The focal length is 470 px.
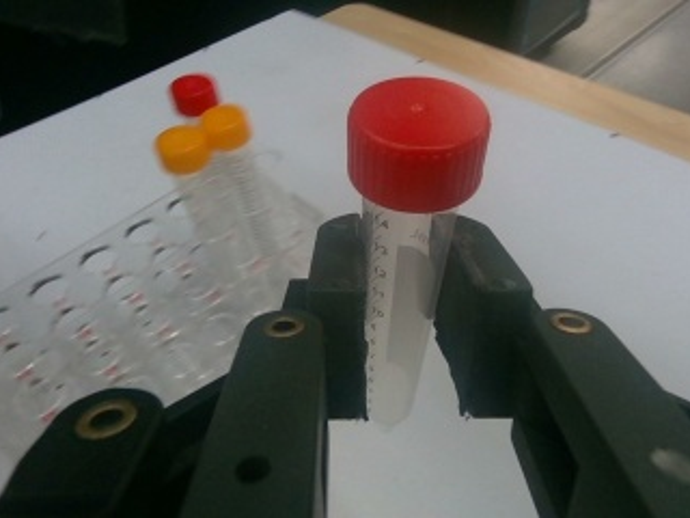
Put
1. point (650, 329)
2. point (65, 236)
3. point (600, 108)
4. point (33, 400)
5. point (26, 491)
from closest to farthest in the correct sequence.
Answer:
point (26, 491)
point (33, 400)
point (650, 329)
point (65, 236)
point (600, 108)

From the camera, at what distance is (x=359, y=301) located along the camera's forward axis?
0.232 ft

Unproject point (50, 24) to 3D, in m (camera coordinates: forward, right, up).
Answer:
(0.131, -0.081, 0.064)

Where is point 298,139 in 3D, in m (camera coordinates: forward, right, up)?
(0.395, -0.038, 0.100)

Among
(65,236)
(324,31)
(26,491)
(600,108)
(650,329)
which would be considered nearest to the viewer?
(26,491)

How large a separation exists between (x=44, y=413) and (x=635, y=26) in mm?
2432

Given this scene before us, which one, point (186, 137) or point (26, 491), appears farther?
point (186, 137)

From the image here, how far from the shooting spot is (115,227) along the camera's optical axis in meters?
0.240

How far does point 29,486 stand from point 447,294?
66mm

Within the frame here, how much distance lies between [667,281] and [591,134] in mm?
149

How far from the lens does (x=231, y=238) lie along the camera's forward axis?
22.7cm

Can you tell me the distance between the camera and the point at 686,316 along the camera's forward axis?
25.7 cm

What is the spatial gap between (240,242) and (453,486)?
0.492ft

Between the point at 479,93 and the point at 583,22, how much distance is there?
1.803 m

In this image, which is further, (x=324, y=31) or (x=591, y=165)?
(x=324, y=31)

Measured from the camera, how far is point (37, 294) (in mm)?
216

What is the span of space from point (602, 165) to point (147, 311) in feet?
1.072

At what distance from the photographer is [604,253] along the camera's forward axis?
0.291 m

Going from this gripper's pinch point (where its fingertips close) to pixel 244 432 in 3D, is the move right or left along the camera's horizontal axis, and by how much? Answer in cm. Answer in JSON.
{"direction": "left", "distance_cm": 2.5}

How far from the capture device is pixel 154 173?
37.8 centimetres

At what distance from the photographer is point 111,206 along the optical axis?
0.357 metres

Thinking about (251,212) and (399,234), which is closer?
(399,234)

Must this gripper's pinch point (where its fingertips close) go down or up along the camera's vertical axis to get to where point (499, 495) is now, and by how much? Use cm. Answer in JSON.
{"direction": "down", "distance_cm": 10.0}

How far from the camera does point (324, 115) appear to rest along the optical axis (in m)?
0.415

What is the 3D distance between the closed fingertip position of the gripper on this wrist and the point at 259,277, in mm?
118

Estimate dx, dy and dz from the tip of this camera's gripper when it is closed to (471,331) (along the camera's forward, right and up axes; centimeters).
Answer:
(-3.4, 0.7, -0.6)

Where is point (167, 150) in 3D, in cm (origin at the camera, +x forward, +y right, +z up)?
(19.2, -7.1, 4.4)
